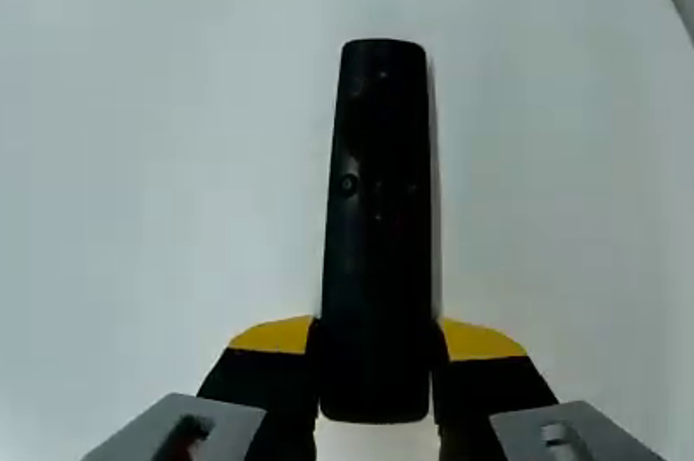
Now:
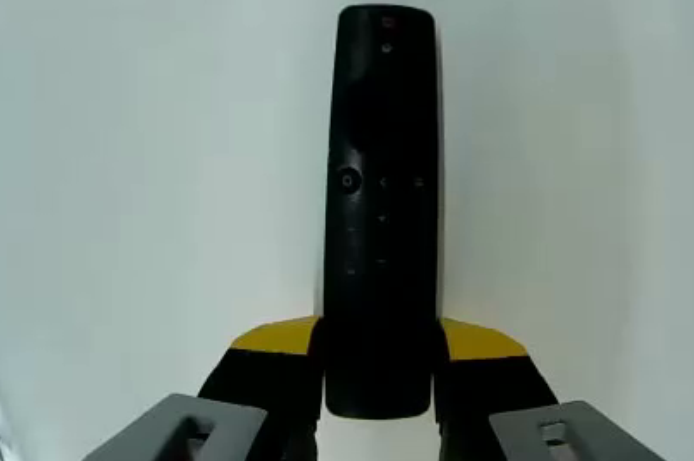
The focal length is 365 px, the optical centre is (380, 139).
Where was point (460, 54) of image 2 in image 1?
[264, 63]
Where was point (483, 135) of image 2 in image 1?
[267, 125]
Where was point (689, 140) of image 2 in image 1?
[539, 129]
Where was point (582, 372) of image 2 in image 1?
hidden
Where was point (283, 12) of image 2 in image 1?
[156, 45]
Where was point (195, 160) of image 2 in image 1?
[86, 146]
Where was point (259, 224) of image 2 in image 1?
[110, 190]
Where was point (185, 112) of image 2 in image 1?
[87, 114]
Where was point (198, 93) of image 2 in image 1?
[97, 101]
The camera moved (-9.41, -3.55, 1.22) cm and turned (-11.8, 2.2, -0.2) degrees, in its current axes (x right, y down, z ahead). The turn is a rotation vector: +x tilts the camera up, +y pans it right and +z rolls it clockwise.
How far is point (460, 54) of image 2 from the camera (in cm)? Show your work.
In image 1: (264, 63)
Lens distortion: small
Without the rotation = (264, 63) rotated by (11.8, -2.2, 0.2) degrees = (240, -22)
Disparity in x = 240 - 460 = -220 px
Pixels from centre = 240 - 380 = -140 px
Depth = (focal length * move right - pixels from centre * move ahead) / disparity = (365 * (-9.41) - (-140) * 1.22) / (-220) = (-3434.65 - (-170.8)) / (-220) = -3263.85 / (-220) = 14.8 cm
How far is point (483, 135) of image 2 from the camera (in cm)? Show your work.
In image 1: (267, 125)
Lens distortion: small
Without the rotation = (267, 125) rotated by (11.8, -2.2, 0.2) degrees = (248, 47)
Disparity in x = 248 - 483 = -235 px
Pixels from centre = 248 - 380 = -132 px
Depth = (focal length * move right - pixels from centre * move ahead) / disparity = (365 * (-9.41) - (-132) * 1.22) / (-235) = (-3434.65 - (-161.04)) / (-235) = -3273.61 / (-235) = 13.9 cm
